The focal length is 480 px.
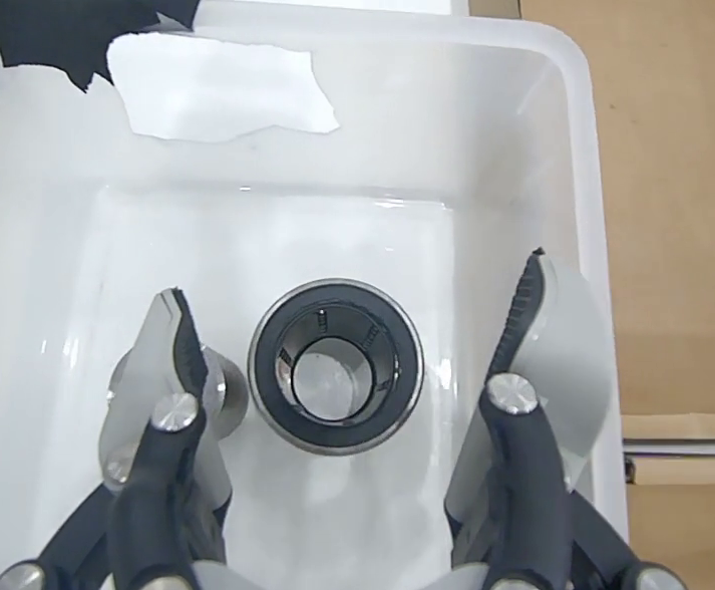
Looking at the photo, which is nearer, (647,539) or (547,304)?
(547,304)

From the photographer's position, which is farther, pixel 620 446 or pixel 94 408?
pixel 94 408

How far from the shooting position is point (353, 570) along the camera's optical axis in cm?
19.4

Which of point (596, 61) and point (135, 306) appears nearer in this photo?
point (135, 306)

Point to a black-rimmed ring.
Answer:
[335,377]

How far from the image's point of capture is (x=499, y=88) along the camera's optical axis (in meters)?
0.157

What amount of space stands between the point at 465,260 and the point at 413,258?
0.024m

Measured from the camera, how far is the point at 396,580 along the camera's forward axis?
19.4cm

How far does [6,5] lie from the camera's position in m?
0.131

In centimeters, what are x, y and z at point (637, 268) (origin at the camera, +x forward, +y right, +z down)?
(22.6, 13.4, -1.3)

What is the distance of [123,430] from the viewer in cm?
9.1

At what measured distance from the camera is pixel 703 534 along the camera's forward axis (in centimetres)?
19.7

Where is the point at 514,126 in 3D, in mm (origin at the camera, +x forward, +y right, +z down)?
(168, 55, -60)

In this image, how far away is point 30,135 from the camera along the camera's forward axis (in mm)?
179

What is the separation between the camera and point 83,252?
21.7 cm

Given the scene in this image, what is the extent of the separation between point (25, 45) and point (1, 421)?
0.456 feet

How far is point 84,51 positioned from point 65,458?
156 millimetres

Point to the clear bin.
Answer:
(380, 26)

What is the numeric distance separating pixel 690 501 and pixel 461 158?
0.179 meters
